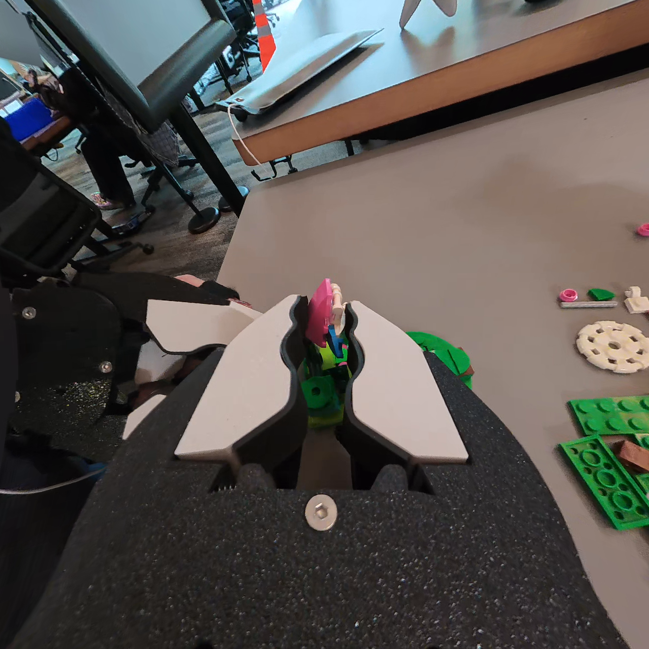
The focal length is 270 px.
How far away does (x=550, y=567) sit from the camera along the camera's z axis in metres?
0.05

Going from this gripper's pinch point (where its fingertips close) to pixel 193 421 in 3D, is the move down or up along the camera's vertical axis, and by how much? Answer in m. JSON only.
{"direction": "down", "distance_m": 0.035}

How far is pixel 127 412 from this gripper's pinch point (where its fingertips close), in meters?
0.12

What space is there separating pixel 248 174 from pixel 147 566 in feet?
7.67

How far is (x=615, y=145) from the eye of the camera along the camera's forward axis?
205mm

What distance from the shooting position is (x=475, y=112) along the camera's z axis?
0.948ft

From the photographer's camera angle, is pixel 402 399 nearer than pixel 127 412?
Yes

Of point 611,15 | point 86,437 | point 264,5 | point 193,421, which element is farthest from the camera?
point 264,5

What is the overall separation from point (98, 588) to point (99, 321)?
0.415 ft

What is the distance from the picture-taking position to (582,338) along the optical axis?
0.472 ft

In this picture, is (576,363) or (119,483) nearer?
(119,483)

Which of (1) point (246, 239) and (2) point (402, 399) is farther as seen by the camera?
(1) point (246, 239)

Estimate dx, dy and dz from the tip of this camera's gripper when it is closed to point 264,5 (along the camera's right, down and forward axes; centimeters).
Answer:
(-95.6, -507.1, 419.5)

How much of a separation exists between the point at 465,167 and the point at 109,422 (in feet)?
1.06

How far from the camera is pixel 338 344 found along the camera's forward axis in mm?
125

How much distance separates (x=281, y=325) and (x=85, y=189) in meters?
4.24

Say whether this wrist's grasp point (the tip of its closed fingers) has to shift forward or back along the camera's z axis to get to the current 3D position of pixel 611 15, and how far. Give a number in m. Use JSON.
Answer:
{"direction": "forward", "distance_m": 0.072}

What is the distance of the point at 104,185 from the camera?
223.0 cm

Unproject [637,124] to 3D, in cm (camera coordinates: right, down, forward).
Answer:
(23.9, -15.3, 20.9)

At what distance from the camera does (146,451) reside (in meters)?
0.06

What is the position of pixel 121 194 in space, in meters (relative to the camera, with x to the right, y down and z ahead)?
(-1.736, -1.112, 2.329)

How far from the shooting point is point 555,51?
234mm

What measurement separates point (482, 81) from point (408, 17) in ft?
0.52

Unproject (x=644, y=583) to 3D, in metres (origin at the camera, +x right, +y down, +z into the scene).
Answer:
(0.118, 0.095, 0.100)

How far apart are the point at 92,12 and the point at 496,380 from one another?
1.207ft

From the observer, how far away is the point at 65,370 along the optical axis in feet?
0.43

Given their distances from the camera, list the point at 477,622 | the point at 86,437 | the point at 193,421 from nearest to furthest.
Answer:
the point at 477,622
the point at 193,421
the point at 86,437
